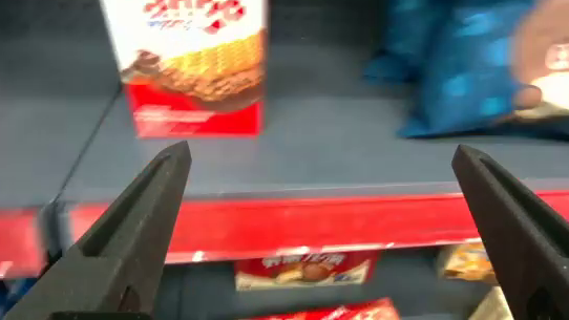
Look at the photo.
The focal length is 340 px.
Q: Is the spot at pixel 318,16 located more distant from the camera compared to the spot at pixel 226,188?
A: yep
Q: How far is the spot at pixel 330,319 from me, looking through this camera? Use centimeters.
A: 52.2
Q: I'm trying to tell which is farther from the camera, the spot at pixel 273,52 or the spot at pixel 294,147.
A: spot at pixel 273,52
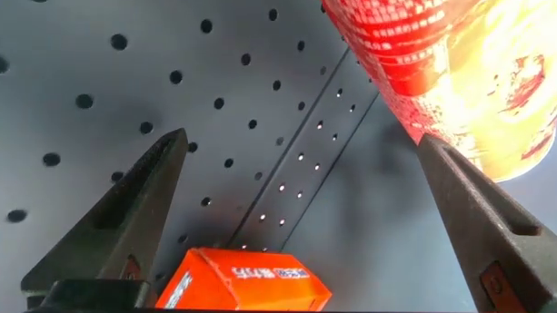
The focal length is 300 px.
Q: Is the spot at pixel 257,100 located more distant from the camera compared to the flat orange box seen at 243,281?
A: yep
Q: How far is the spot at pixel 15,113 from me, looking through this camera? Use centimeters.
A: 9.8
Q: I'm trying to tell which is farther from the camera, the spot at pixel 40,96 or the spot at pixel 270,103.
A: spot at pixel 270,103
